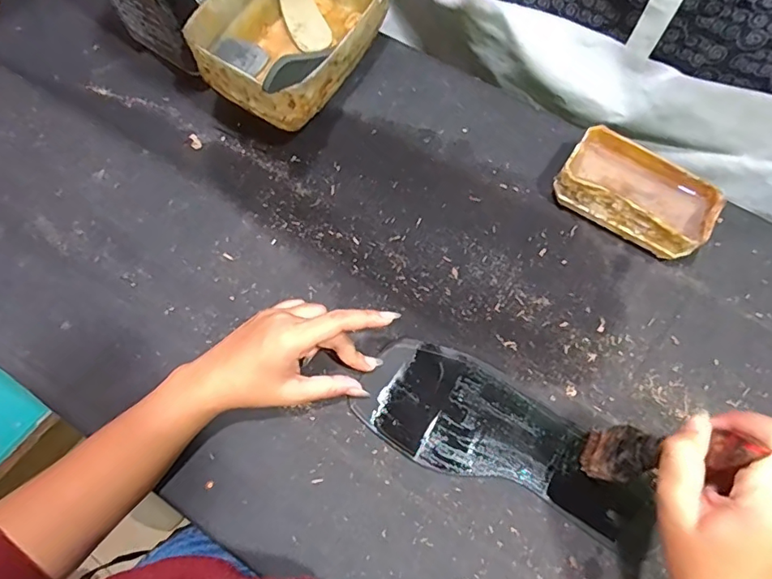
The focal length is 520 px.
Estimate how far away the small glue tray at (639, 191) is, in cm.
44.3
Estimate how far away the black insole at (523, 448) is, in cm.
39.1
